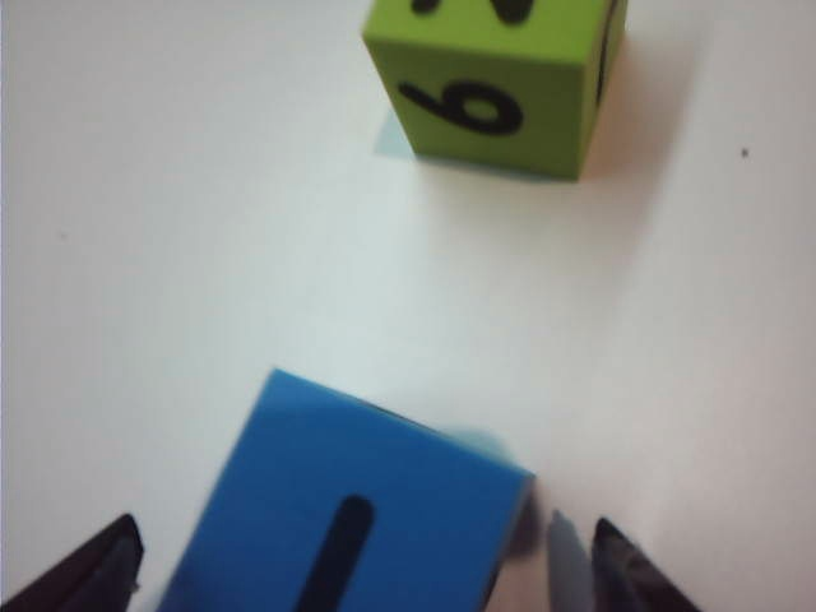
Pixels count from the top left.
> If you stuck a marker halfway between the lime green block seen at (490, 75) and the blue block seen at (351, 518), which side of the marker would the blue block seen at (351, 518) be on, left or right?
Left
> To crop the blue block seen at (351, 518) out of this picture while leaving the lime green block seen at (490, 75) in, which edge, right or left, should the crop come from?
Left
